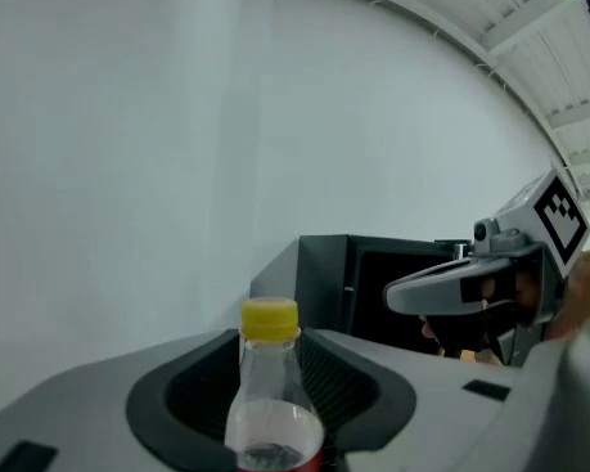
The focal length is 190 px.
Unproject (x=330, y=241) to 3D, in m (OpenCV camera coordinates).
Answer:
(0.085, 0.012, 0.461)

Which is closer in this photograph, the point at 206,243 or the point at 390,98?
the point at 206,243

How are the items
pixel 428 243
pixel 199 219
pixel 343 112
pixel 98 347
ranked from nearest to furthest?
pixel 98 347 → pixel 428 243 → pixel 199 219 → pixel 343 112

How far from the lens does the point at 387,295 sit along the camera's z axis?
0.155 m

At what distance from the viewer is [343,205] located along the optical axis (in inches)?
30.56

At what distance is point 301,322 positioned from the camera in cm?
61.4

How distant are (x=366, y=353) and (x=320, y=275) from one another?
1.444ft

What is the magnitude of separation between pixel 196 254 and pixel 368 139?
0.832 metres

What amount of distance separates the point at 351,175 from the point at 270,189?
0.344 metres

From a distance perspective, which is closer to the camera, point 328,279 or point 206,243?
point 328,279

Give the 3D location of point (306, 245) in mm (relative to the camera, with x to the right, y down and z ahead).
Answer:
(38, 29, 638)

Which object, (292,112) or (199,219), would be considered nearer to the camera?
(199,219)

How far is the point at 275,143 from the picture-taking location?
69.8 cm

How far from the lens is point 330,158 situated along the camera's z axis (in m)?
0.760

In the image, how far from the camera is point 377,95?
825mm

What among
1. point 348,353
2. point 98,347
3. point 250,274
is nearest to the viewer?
point 348,353

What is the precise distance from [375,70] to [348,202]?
780 millimetres

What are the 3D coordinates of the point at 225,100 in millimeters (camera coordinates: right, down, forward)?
(-246, -510, 610)

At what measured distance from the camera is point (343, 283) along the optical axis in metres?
0.388

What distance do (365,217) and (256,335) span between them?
79.0 centimetres

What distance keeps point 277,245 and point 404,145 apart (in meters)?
0.779

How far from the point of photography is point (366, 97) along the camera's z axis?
809 mm

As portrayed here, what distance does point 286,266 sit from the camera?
0.720m
